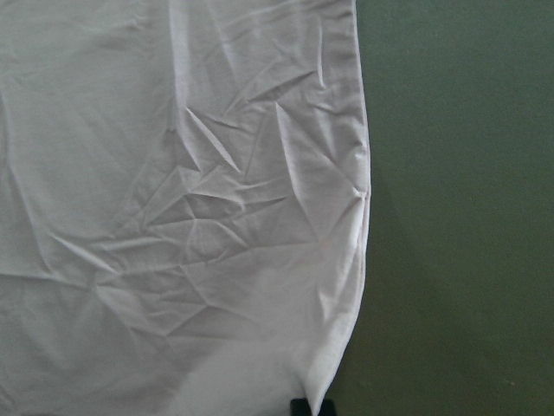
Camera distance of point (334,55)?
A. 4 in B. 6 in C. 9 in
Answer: C
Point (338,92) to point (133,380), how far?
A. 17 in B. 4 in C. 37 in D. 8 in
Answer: D
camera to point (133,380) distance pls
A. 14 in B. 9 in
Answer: B
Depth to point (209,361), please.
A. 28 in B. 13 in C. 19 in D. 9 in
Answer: D
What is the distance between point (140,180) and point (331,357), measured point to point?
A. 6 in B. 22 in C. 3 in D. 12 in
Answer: A
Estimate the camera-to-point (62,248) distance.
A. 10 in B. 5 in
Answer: A
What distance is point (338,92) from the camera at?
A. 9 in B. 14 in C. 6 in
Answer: A
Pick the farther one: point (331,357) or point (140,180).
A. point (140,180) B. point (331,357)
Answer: A
